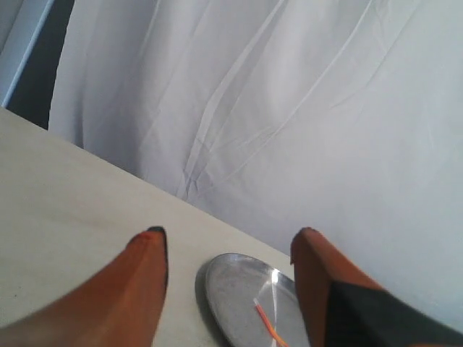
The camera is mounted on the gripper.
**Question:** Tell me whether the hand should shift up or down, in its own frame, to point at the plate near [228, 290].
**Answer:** down

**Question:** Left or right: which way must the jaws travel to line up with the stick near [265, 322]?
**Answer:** right

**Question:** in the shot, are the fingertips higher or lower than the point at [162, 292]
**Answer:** Higher.

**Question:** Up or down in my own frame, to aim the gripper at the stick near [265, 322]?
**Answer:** down

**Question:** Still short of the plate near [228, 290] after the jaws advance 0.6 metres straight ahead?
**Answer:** No.

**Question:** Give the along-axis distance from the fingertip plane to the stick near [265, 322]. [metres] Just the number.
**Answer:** 0.274

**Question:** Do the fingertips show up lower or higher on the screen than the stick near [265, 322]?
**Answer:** Higher.

